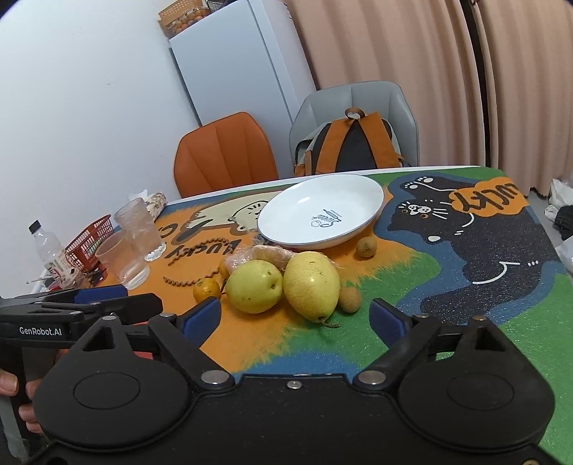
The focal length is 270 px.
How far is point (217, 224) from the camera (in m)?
0.560
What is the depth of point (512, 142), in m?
1.137
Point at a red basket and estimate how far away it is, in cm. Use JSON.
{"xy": [80, 250], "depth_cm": 54.6}
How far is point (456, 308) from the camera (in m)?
0.237
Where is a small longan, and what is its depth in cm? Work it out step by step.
Position in the image: (349, 297)
Edges: (349, 313), (351, 286)
Size in pixels = sqrt((351 - 349)**2 + (313 - 286)**2) = 27 px
Actual size ~ 2.9 cm
Depth = focal length * actual size / size in pixels = 270 * 2.9 / 27 = 29.0 cm
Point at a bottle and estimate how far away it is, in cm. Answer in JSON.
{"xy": [74, 273], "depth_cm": 43.0}
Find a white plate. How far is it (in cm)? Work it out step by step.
Position in the image: (321, 212)
Edges: (258, 228), (383, 197)
Size in pixels = sqrt((383 - 258)**2 + (228 - 197)**2) = 129 px
Actual size ~ 20.0 cm
Depth = focal length * actual size / size in pixels = 270 * 20.0 / 129 = 41.9 cm
